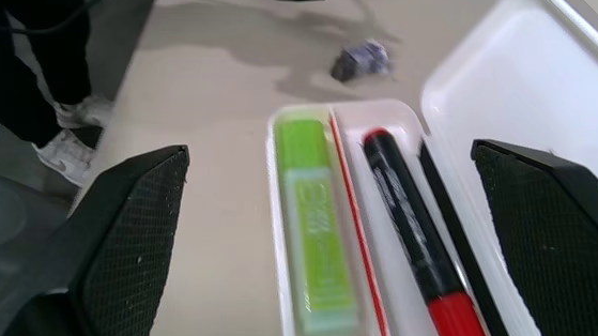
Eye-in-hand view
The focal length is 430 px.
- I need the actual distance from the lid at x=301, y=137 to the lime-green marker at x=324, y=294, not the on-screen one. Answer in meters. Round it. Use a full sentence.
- As the crow flies, the lid at x=301, y=137 to the lime-green marker at x=324, y=294 is 0.09 m.
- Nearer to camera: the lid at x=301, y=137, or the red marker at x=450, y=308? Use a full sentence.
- Depth-wise, of the lid at x=301, y=137 and the red marker at x=450, y=308, the nearer is the red marker.
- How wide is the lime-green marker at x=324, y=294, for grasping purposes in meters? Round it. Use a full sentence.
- To grasp the lime-green marker at x=324, y=294, the gripper must open about 0.02 m.
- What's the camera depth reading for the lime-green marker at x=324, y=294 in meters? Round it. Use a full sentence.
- The lime-green marker at x=324, y=294 appears at a camera distance of 0.18 m.
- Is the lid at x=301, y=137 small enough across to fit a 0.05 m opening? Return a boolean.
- true
